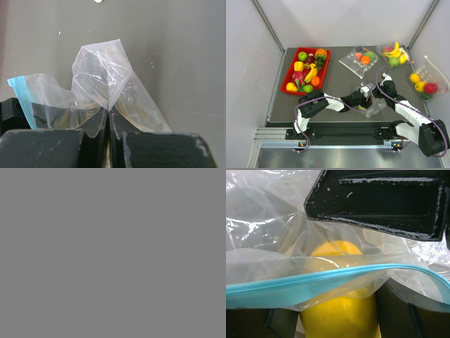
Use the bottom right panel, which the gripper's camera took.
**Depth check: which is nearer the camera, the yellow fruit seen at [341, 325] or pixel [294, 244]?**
The yellow fruit seen at [341, 325].

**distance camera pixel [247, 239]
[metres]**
About 0.15 m.

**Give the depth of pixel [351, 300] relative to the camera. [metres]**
About 0.11 m.

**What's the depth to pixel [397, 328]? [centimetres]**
About 9 cm.

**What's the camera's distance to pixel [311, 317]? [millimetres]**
About 113 mm.

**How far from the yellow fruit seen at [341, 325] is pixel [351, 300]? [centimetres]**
About 2 cm.

